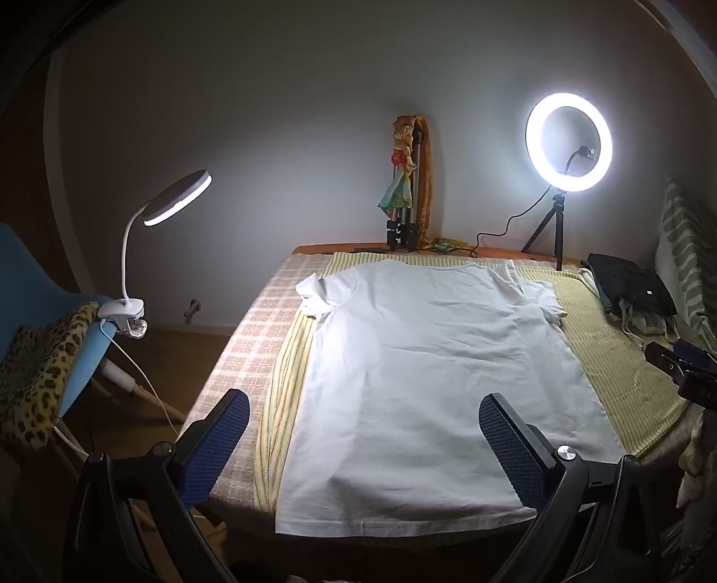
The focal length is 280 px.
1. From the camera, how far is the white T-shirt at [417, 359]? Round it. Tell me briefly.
Somewhere near 35 cm.
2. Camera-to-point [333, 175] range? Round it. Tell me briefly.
Point [333, 175] sits about 66 cm away.
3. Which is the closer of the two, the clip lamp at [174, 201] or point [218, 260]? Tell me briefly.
The clip lamp at [174, 201] is in front.
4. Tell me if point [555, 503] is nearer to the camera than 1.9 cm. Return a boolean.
false
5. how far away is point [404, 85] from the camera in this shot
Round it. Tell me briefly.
Around 51 cm.
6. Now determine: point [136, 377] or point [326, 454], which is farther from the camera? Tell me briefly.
It would be point [136, 377].
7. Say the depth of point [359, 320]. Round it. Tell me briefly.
Point [359, 320] sits about 43 cm away.
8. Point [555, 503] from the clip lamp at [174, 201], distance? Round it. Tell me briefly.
Around 35 cm.
